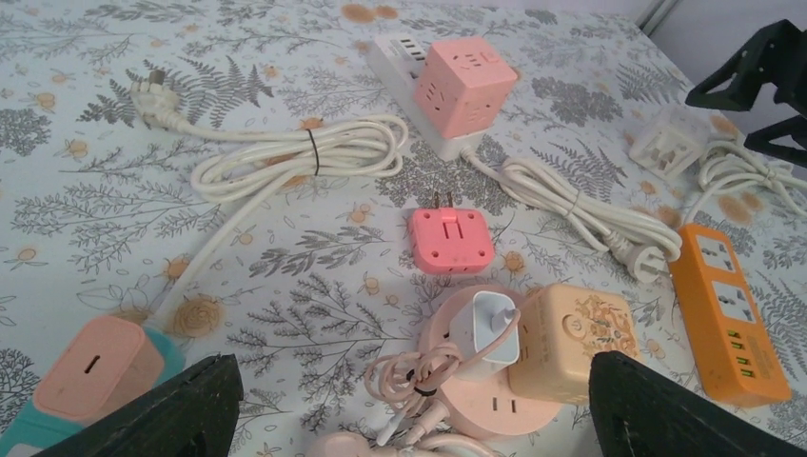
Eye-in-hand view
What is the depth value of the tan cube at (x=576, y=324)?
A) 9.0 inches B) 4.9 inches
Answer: A) 9.0 inches
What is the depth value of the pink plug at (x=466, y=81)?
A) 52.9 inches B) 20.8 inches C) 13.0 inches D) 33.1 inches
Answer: C) 13.0 inches
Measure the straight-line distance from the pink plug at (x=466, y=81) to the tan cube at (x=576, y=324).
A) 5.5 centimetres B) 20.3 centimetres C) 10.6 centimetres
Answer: B) 20.3 centimetres
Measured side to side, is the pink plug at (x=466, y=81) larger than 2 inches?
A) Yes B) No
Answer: A) Yes
